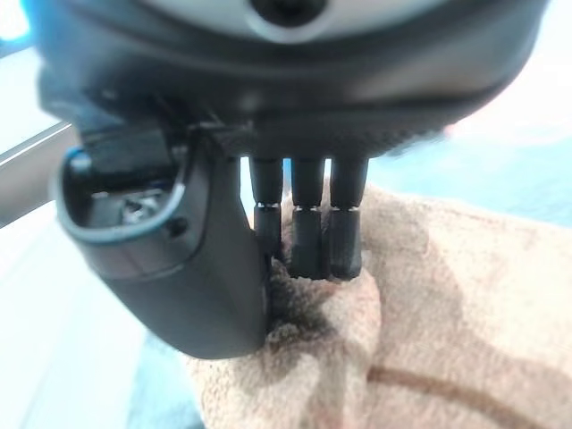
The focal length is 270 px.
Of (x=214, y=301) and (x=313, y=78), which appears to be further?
(x=214, y=301)

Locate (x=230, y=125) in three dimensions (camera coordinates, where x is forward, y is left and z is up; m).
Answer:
(0.055, 0.011, 0.020)

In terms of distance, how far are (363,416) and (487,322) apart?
0.226ft

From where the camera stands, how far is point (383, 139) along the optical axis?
0.208 feet

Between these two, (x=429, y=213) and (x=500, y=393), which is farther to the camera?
(x=429, y=213)

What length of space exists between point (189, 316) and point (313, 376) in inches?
2.10

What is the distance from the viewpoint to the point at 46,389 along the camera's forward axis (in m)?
0.171

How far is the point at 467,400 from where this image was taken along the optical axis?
10.2 centimetres

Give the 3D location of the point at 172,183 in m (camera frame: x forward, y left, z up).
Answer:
(0.052, 0.022, 0.007)

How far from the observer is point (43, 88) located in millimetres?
46

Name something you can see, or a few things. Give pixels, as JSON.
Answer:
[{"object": "cloth", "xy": [447, 313]}]

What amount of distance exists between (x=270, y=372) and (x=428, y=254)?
3.92 inches

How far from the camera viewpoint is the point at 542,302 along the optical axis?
12.0 centimetres

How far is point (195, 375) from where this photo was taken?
11.3 centimetres

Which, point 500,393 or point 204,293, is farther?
point 500,393

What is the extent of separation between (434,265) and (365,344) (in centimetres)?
6.3

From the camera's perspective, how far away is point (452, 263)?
0.455ft

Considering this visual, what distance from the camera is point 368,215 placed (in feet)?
0.516
